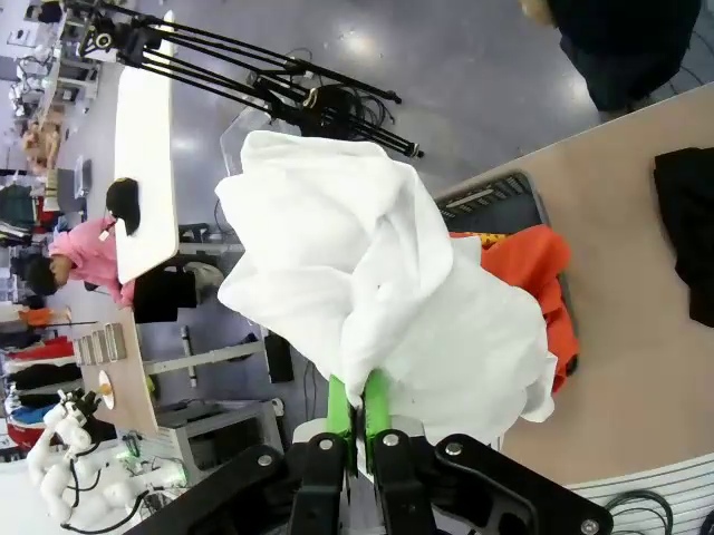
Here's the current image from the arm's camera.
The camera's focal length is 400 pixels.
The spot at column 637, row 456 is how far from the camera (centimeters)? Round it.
~52 centimeters

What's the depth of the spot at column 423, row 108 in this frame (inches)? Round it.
~67 inches

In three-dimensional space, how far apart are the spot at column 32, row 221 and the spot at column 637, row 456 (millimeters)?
~6357 millimeters

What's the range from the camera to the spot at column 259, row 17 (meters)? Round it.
~2.38 meters

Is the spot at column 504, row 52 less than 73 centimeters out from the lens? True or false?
False

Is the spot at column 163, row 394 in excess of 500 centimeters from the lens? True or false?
False

